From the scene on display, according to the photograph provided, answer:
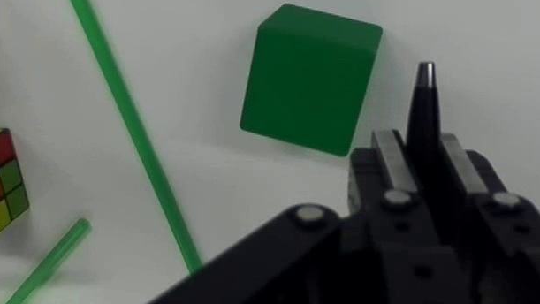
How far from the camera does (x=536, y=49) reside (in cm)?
27.2

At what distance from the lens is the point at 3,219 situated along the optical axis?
0.358m

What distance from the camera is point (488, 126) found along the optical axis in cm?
29.3

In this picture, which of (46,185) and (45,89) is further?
(46,185)

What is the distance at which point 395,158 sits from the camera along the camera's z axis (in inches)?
5.94

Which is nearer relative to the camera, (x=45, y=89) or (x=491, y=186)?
(x=491, y=186)

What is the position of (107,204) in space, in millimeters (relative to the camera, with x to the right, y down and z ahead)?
(-97, 31, 366)

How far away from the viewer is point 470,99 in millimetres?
289

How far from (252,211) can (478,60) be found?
147mm

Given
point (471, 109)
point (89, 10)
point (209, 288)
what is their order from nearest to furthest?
point (209, 288), point (471, 109), point (89, 10)

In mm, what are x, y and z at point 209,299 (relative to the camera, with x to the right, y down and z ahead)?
(-10, 23, 99)

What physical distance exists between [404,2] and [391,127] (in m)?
0.063

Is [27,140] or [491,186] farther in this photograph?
[27,140]

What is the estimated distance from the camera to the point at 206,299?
0.324ft

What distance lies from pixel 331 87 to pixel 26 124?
19.8 centimetres

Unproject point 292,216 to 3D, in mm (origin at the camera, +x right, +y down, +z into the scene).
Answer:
(5, 13, 123)

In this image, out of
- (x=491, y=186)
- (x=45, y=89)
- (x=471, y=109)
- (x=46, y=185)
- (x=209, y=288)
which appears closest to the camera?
(x=209, y=288)

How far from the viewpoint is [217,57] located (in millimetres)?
310

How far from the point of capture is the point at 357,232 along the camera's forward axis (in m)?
0.125

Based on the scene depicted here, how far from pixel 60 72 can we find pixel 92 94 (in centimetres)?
2.1

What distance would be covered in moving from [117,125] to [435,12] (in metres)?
0.182

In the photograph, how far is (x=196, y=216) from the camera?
35.5 cm
